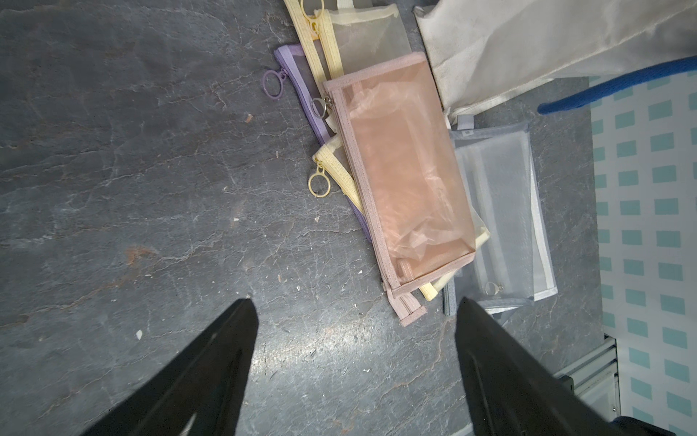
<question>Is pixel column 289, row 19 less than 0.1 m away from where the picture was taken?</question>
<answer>no</answer>
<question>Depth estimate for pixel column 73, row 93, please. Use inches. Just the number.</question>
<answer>7.1</answer>
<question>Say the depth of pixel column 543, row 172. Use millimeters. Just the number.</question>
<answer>456</answer>
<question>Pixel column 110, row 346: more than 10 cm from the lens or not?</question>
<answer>yes</answer>
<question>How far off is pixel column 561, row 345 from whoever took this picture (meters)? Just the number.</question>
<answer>0.456</answer>
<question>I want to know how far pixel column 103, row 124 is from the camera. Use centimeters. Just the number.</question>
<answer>18.7</answer>
